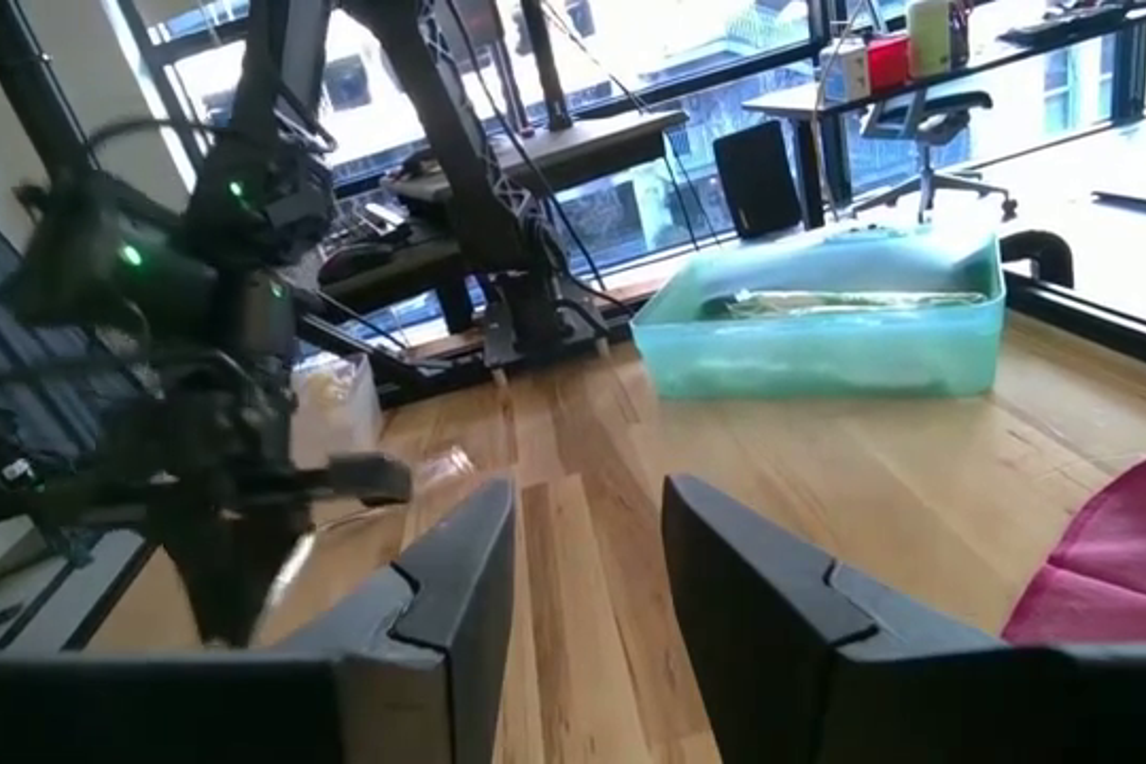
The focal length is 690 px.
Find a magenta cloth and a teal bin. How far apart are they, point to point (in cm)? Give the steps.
Magenta cloth: at (1110, 593), depth ≈ 28.9 cm
Teal bin: at (917, 351), depth ≈ 44.9 cm
Difference in the image plane ≈ 11.0 cm
Depth difference = 44.9 − 28.9 = 16.0 cm
Straight-line distance = √(difference in the image plane² + depth difference²) = √(11.0² + 16.0²) = 19.4 cm
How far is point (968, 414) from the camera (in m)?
0.434
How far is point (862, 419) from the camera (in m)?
0.462
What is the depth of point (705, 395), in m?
0.546
